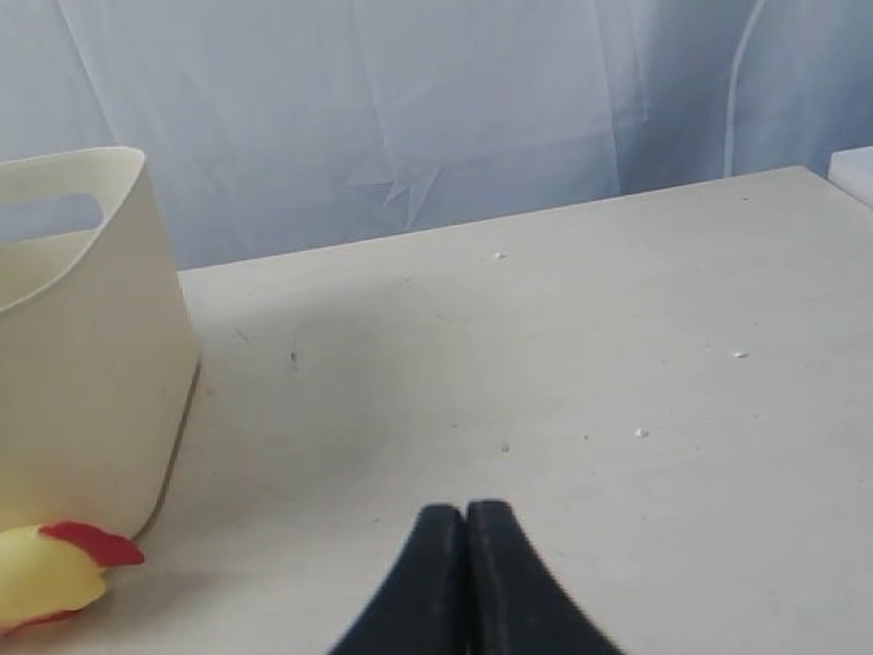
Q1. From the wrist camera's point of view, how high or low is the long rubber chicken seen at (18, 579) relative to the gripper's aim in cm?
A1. 13.6 centimeters down

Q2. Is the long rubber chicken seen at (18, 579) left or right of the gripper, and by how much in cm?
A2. 18.7 centimeters to the left

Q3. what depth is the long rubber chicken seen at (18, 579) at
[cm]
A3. Approximately 33.9 centimeters

